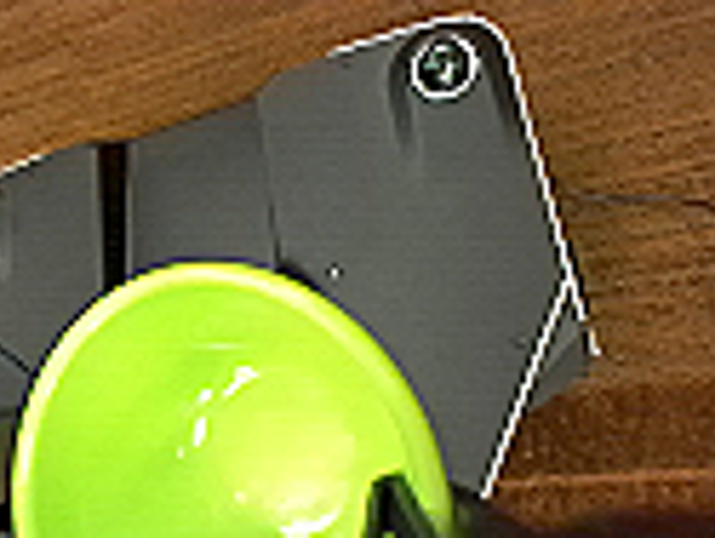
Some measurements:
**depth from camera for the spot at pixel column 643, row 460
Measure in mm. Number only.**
599

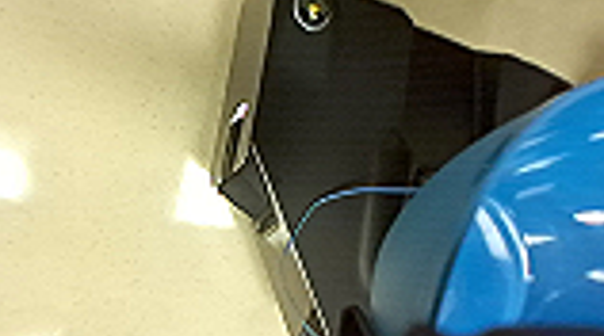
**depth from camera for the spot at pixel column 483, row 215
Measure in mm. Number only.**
168

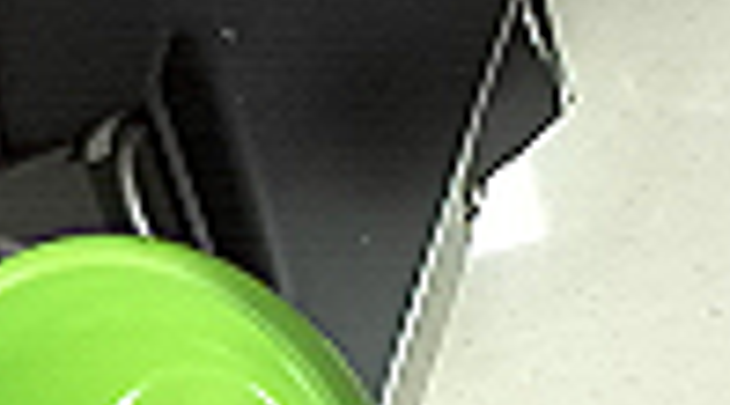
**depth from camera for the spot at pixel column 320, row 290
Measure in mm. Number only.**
427

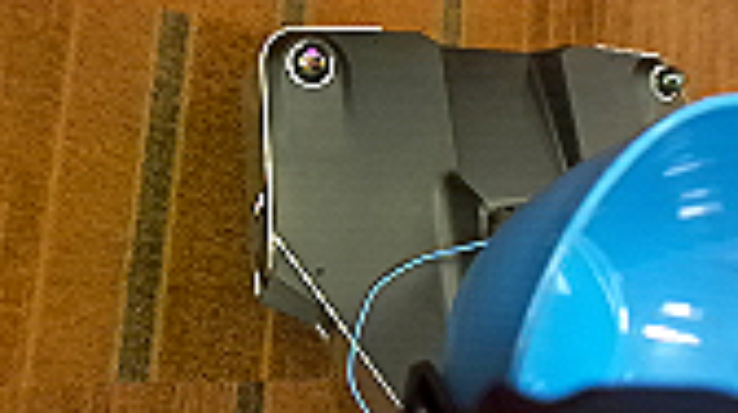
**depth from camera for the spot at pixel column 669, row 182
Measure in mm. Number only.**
150

